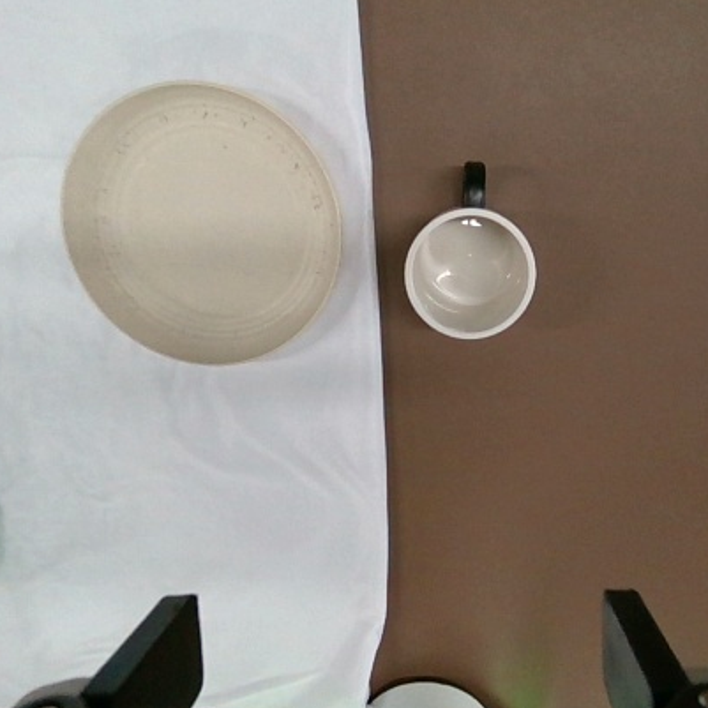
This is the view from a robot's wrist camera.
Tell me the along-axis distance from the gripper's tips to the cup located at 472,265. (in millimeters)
417 millimeters
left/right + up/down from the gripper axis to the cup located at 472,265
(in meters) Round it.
0.04 meters to the right, 0.09 meters up
